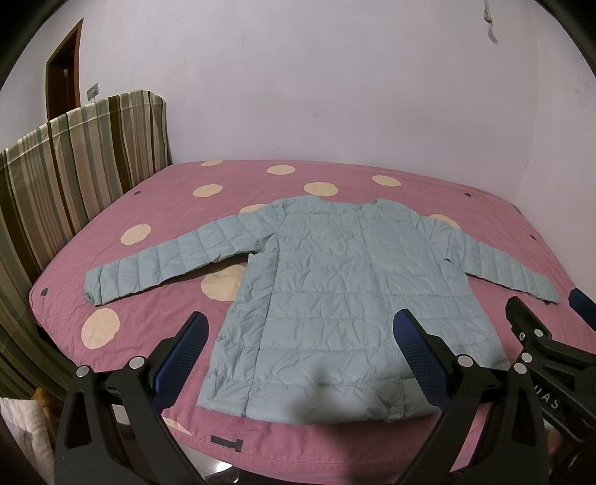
Comparing the jacket @ <327, 276> and the point at <440, 169>, the more distant object is the point at <440, 169>.
The point at <306, 283> is at a depth of 346 mm.
Along the camera's viewing axis, the point at <341, 329> is 282 mm out.
The point at <377, 349> has a depth from the camera of 256 mm.
The point at <453, 331> sits 269 mm from the camera.
In this image, the depth of the point at <441, 98> is roughly 599 mm.
